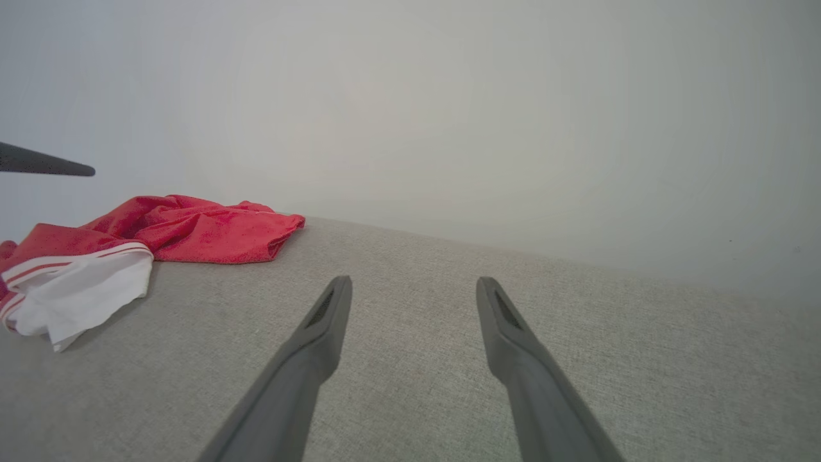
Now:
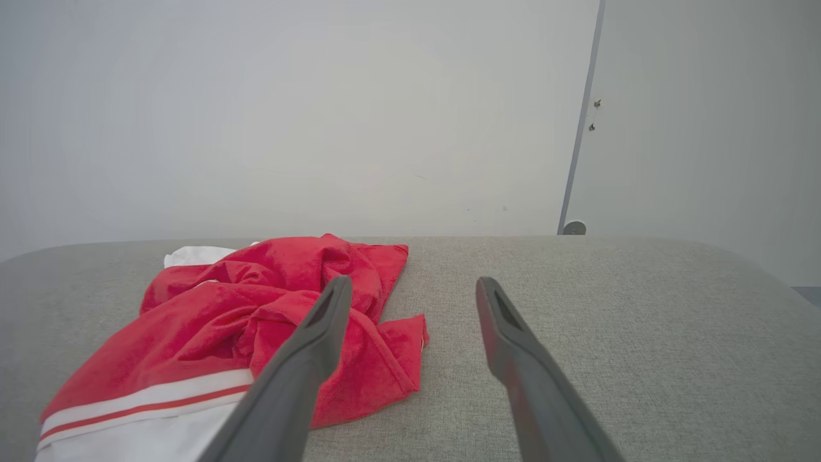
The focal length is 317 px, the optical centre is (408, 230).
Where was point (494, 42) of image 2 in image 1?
out of view
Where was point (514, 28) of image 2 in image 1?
out of view
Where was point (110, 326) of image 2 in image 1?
[265, 341]
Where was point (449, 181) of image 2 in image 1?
[712, 202]
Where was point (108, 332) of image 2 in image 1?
[261, 350]
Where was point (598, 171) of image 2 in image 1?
out of view
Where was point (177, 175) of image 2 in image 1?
[345, 147]
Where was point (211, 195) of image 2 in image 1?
[375, 173]
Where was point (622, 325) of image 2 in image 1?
out of view
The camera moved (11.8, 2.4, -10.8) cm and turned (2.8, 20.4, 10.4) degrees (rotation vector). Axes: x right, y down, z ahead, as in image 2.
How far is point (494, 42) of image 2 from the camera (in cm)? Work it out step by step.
Same point in image 1: out of view, so can't triangulate
Depth ≈ 44.1 cm
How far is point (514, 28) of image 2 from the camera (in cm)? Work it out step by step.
Same point in image 1: out of view, so can't triangulate
Depth ≈ 43.0 cm
